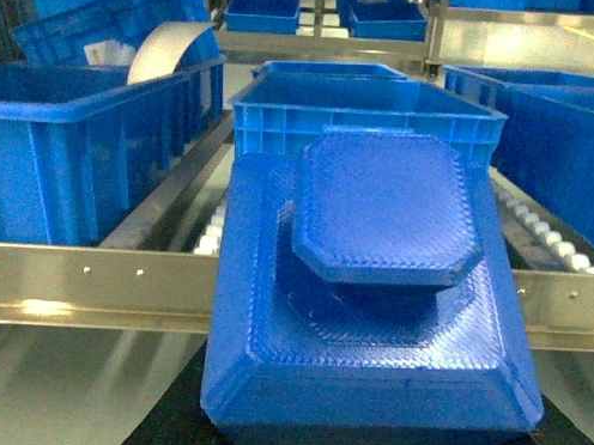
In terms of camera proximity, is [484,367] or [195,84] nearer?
[484,367]

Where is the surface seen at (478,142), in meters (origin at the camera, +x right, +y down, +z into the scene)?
(0.211, -0.093, 0.559)

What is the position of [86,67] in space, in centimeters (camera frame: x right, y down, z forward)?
(-39.3, -29.1, 91.9)

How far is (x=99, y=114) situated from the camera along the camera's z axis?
53.7 centimetres

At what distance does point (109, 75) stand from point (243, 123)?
488mm

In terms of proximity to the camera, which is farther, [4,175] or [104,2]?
[104,2]

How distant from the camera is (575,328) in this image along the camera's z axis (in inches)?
21.36

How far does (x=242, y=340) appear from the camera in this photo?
61mm

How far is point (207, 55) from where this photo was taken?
3.822ft

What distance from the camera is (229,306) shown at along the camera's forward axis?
6.5cm

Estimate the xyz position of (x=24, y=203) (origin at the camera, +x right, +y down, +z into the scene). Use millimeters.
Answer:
(-279, -19, 502)

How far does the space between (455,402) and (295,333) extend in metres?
0.023

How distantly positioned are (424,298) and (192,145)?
3.244 feet

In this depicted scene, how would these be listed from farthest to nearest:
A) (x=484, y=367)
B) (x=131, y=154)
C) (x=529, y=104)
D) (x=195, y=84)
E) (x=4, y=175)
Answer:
(x=195, y=84)
(x=529, y=104)
(x=131, y=154)
(x=4, y=175)
(x=484, y=367)

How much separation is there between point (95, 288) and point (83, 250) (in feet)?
0.154

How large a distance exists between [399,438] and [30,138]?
0.491 metres

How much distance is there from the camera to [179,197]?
27.59 inches

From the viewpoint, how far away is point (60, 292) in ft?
1.748

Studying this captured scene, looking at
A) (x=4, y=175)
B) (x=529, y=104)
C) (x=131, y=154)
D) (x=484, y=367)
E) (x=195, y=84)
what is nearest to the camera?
(x=484, y=367)

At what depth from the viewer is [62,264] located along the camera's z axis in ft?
1.702

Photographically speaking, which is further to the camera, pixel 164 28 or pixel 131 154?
pixel 164 28

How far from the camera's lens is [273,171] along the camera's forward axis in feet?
0.259
